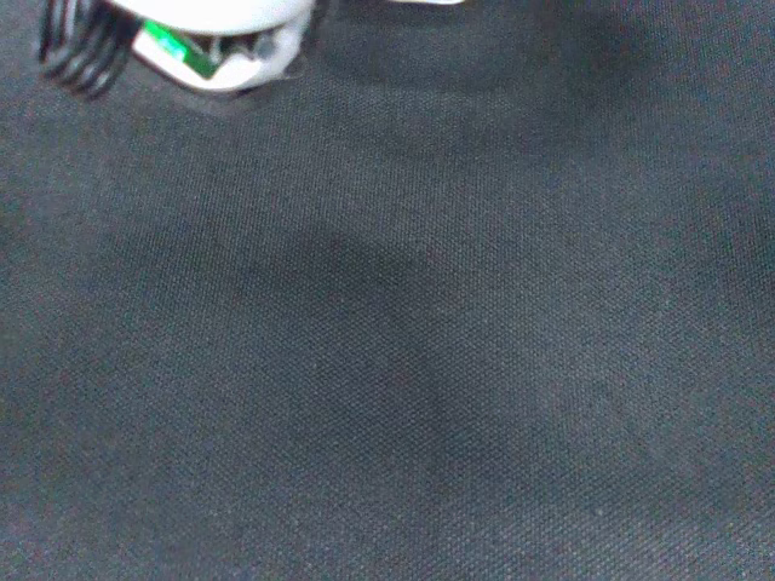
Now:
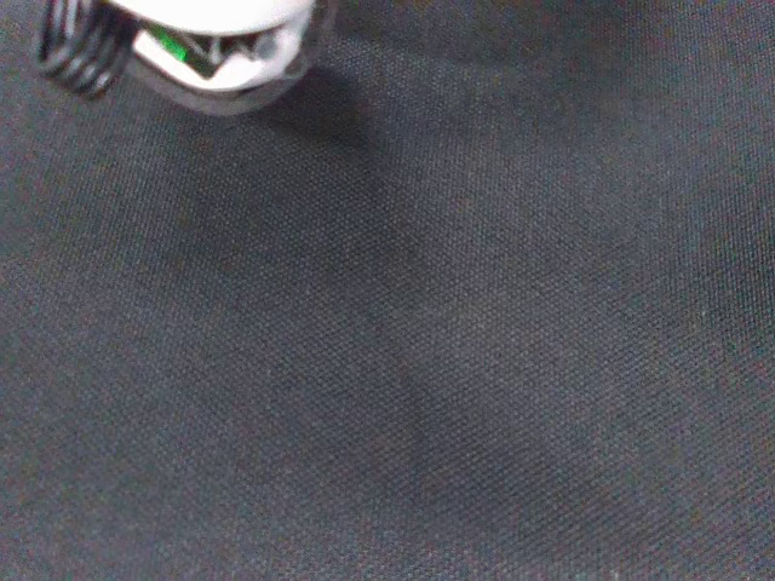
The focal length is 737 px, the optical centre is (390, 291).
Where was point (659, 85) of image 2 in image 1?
[626, 114]
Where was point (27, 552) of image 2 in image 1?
[135, 513]
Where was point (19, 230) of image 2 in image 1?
[110, 262]
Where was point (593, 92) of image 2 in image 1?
[571, 123]
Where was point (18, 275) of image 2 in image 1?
[112, 298]
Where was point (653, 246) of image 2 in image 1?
[624, 248]
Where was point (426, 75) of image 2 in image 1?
[431, 117]
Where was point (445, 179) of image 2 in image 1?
[450, 202]
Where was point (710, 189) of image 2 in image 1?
[670, 199]
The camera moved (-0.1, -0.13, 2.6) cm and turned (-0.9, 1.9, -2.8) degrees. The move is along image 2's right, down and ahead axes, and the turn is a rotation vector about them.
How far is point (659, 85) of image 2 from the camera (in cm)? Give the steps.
Match in image 1: (626, 114)
Lens distortion: small
With the camera's turn undone = (626, 114) rotated by (0.9, -1.9, 2.8) degrees = (609, 115)
Disparity in x = 609 − 659 = -50 px
Pixels from centre = 609 − 390 = 219 px
Depth = (focal length × move right − pixels from centre × move ahead) / disparity = (737 × (-0.1) − 219 × 2.6) / (-50) = (-73.7 − 569.4) / (-50) = -643.1 / (-50) = 12.9 cm
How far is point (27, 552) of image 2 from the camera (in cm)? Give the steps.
Match in image 1: (135, 513)
Lens distortion: small
With the camera's turn undone = (135, 513) rotated by (0.9, -1.9, 2.8) degrees = (98, 490)
Disparity in x = 98 − 27 = 71 px
Pixels from centre = 98 − 390 = -292 px
Depth = (focal length × move right − pixels from centre × move ahead) / disparity = (737 × (-0.1) − (-292) × 2.6) / 71 = (-73.7 − (-759.2)) / 71 = 685.5 / 71 = 9.7 cm
